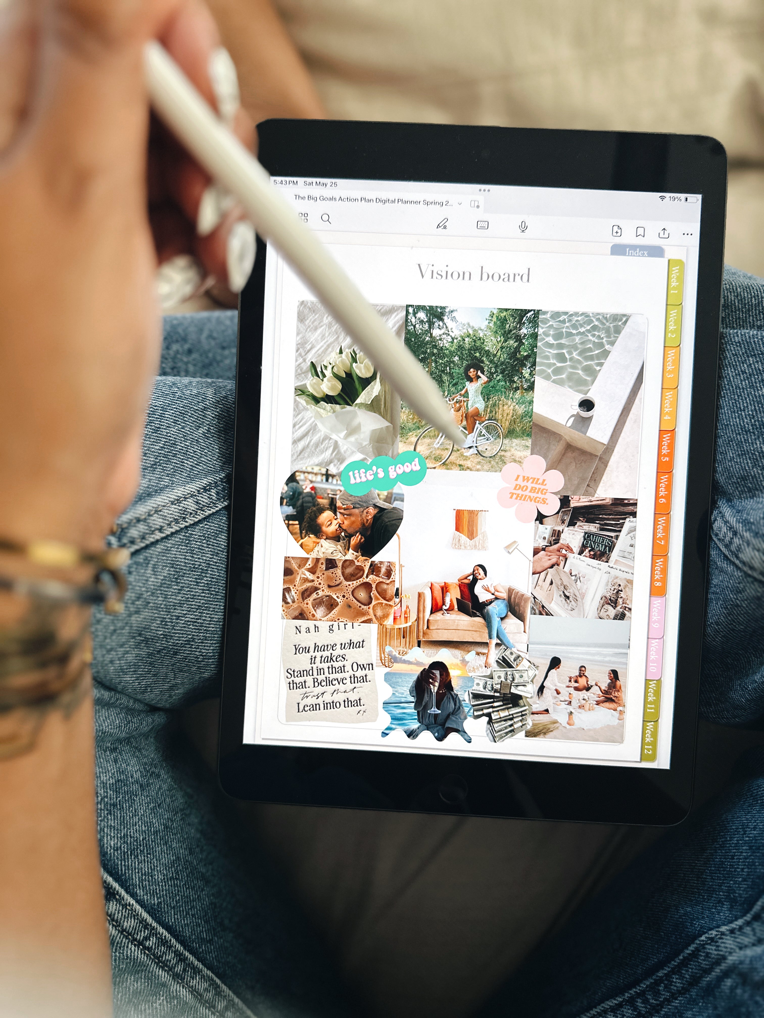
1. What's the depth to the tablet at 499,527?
30.2 centimeters
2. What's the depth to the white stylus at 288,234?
18.4 centimeters
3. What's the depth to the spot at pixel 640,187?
29.7 centimeters
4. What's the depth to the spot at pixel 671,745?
30.8 centimeters
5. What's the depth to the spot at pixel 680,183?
29.7 centimeters
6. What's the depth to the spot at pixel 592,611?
30.4 centimeters
